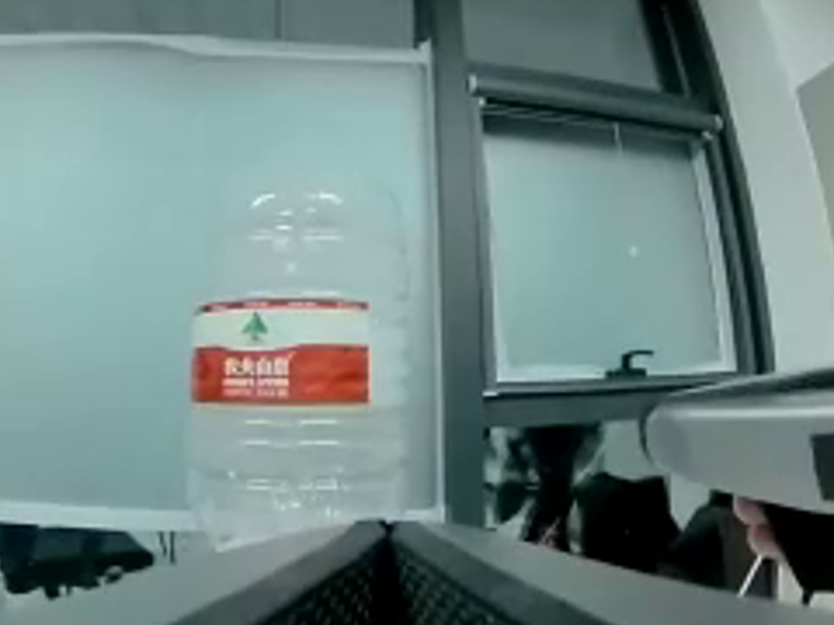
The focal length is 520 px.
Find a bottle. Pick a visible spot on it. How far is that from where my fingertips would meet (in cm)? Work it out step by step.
Where the fingertips would meet: at (414, 518), depth: about 11.0 cm
Bottle: at (297, 328), depth: about 46.9 cm
Forward = object depth - fingertip depth = 46.9 - 11.0 = 35.9 cm
Right of the fingertips: about -8.1 cm
Down from the fingertips: about -0.8 cm
Total distance = sqrt(forward^2 + right^2 + down^2) = sqrt(35.9^2 + (-8.1)^2 + (-0.8)^2) = 36.8 cm
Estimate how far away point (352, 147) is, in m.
1.277
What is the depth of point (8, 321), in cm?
104.6
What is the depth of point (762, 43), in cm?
126.7
